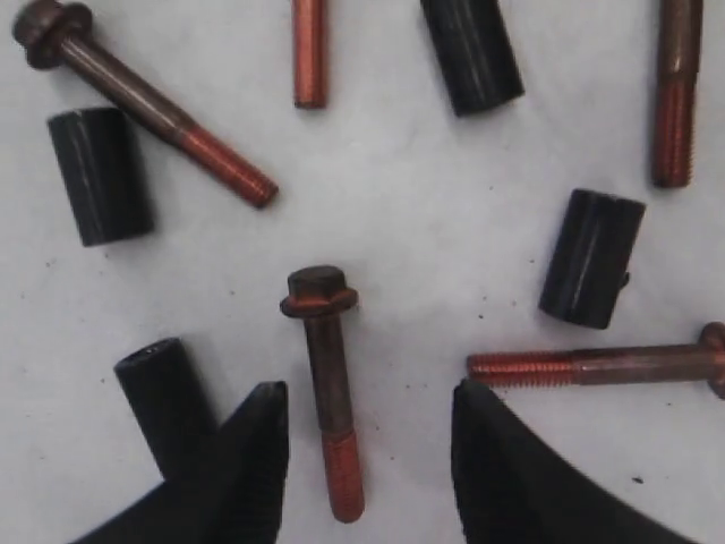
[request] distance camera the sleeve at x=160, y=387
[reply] Around 0.148 m
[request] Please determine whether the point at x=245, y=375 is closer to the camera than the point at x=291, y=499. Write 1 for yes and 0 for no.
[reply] 0
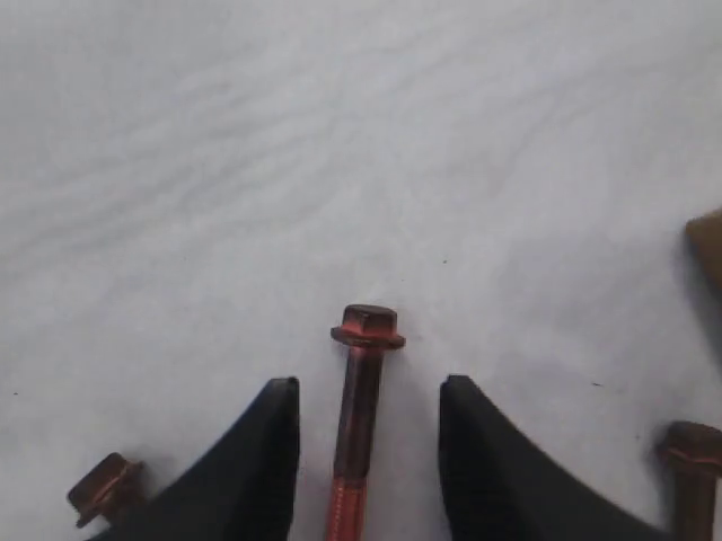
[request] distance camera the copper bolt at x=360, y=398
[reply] Around 0.144 m
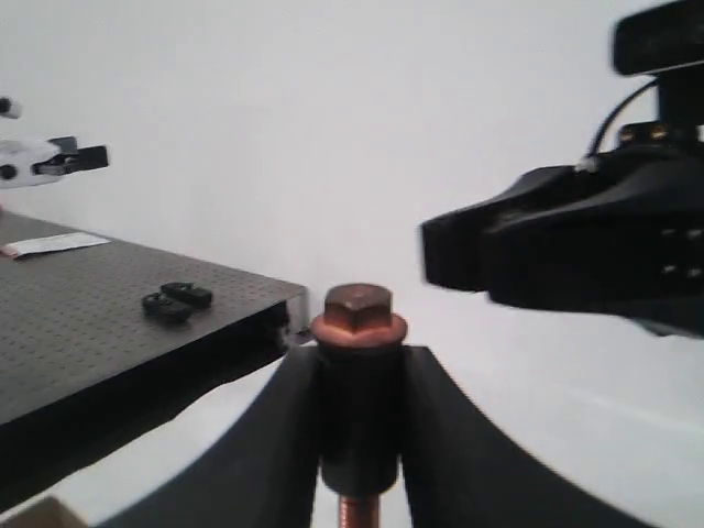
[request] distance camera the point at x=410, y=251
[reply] Around 0.834 m
